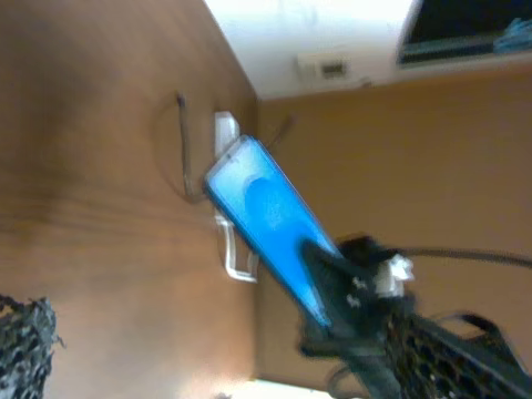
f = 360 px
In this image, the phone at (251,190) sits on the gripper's right.
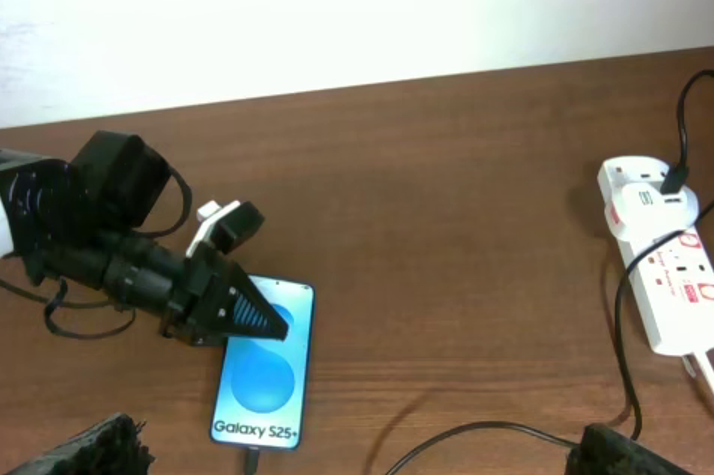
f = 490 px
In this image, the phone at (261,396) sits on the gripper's left.
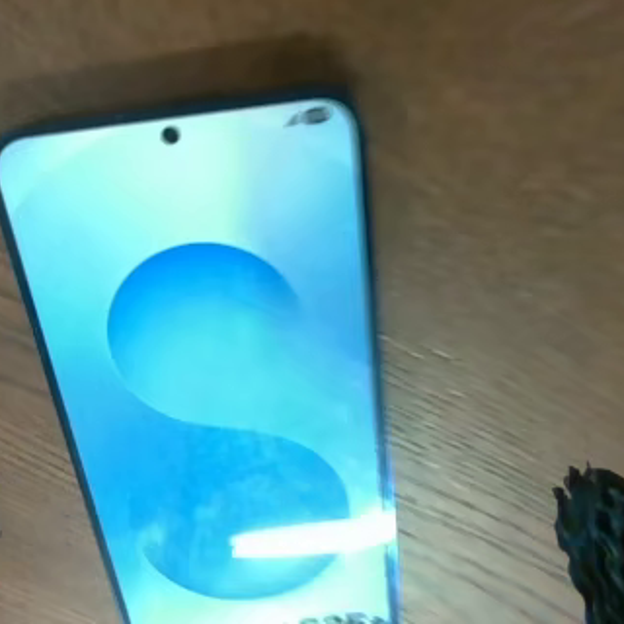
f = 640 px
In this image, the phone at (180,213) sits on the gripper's left.
